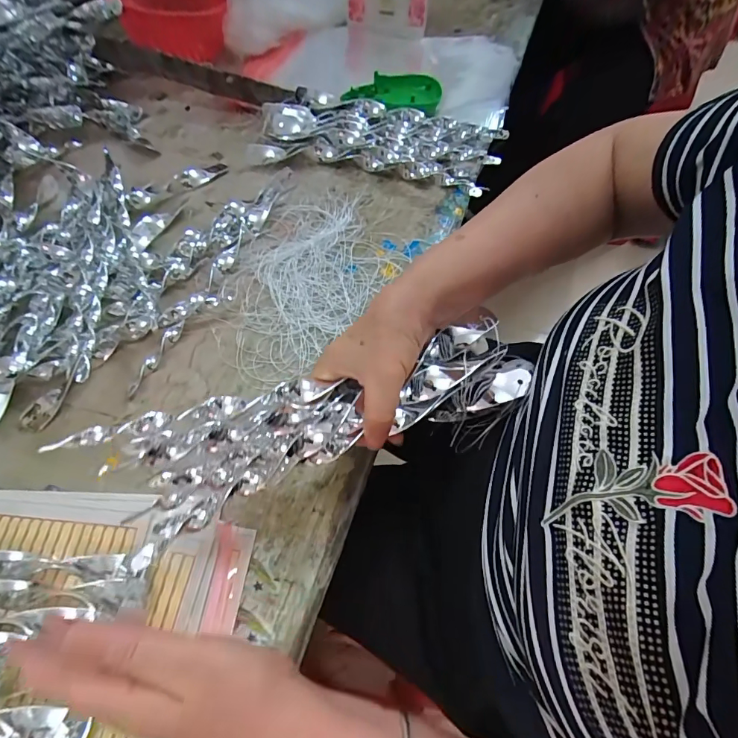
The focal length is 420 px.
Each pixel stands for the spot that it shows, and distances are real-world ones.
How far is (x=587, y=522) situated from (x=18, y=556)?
1.315ft

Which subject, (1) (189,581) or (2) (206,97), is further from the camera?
(2) (206,97)

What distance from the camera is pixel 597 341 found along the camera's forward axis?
0.25 m

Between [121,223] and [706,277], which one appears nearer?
[706,277]

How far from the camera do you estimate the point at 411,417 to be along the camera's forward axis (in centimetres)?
32.2

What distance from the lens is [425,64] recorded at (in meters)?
0.74

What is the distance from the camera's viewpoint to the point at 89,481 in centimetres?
37.0

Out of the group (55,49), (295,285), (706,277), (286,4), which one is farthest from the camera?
(286,4)

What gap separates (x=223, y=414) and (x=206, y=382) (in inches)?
5.58

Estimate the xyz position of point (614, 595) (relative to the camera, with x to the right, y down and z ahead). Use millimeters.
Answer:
(102, 94, 175)

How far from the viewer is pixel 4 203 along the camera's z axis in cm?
50.7

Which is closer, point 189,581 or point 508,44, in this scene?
point 189,581

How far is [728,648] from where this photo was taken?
136 millimetres

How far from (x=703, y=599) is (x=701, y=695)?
0.097 ft

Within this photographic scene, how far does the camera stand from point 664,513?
0.597 feet

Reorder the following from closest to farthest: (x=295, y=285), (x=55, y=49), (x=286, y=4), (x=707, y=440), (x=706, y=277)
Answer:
(x=707, y=440) → (x=706, y=277) → (x=295, y=285) → (x=55, y=49) → (x=286, y=4)

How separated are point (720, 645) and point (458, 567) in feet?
0.76

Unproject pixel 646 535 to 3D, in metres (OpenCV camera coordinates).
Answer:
(0.119, 0.071, 0.181)

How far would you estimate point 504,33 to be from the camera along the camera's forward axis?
73.4 centimetres

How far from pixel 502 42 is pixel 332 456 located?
0.78 meters

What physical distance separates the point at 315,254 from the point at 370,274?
0.07 m

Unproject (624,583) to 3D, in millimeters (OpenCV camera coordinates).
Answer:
(106, 89, 175)

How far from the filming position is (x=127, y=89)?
2.225ft
